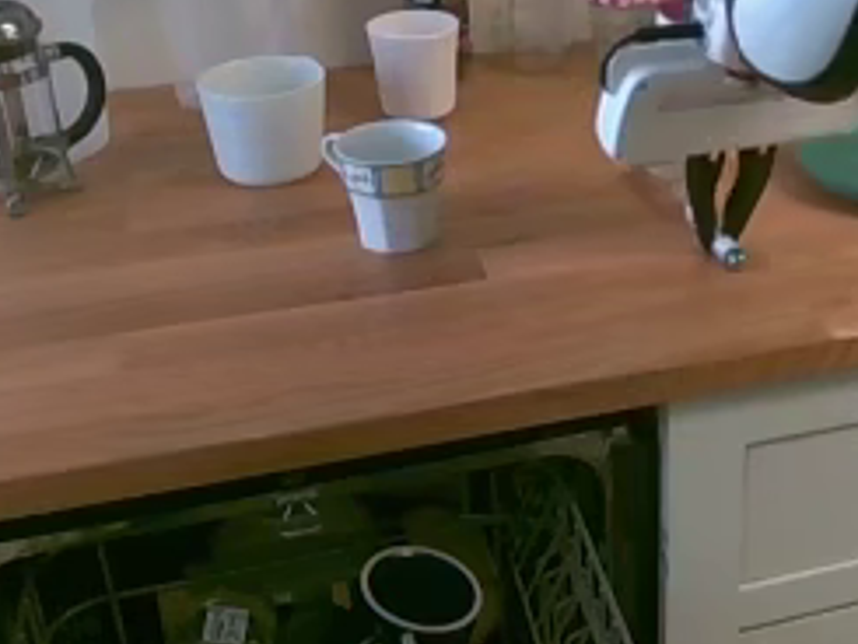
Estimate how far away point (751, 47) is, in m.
0.75
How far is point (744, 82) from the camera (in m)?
0.91
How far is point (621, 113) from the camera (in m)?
0.90
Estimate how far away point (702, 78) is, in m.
0.91
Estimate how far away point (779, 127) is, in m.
0.96
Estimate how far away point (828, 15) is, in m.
0.72
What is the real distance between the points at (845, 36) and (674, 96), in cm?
20.7
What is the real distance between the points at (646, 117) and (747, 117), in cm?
7.5
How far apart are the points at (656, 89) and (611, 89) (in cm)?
3.0
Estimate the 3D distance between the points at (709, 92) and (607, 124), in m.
0.07
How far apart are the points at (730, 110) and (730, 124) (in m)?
0.01
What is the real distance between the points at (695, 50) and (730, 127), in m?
0.06
